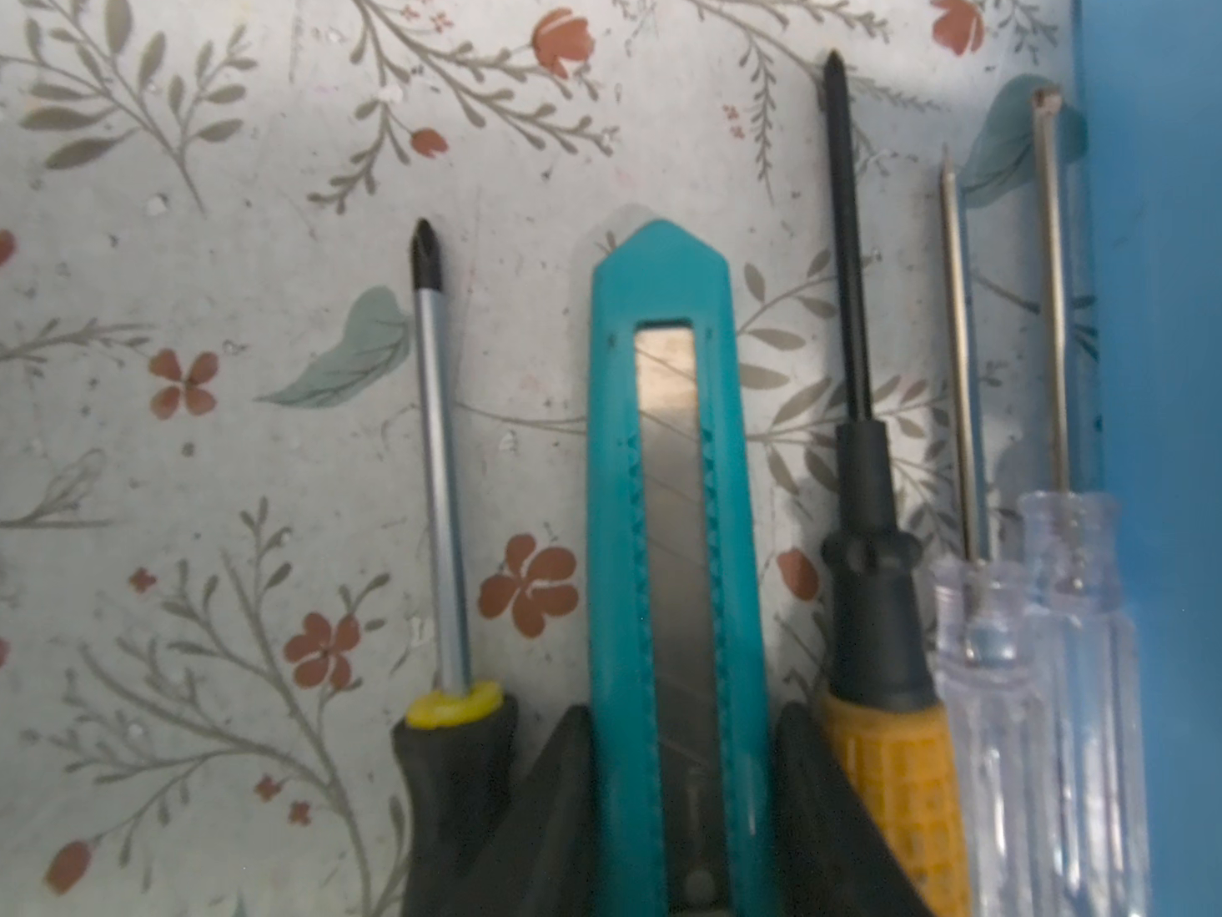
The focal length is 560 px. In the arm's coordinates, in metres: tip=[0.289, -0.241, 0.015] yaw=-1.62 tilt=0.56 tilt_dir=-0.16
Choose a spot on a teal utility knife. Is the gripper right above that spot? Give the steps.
Teal utility knife: pixel (666, 435)
Spot straight below the gripper: (677, 742)
Error right in the image ≈ -0.002 m
Error up in the image ≈ 0.048 m
Image right, in the arm's axes = (cos(yaw), sin(yaw)) = (cos(-1.62), sin(-1.62)) = (-0.049, -0.999)
Image up, in the arm's axes = (-sin(yaw), cos(yaw)) = (0.999, -0.049)
Move = error right * image right + error up * image up = -0.002 * (-0.049, -0.999) + 0.048 * (0.999, -0.049) = (0.048, 0.000) m
Target = tip + move = (0.289, -0.241) + (0.048, 0.000) = (0.337, -0.241) m
Distance to move = sqrt(0.048^2 + 0.000^2) = 0.048 m
Lined up (within 0.02 m)? 0.048 >= 0.02, so no
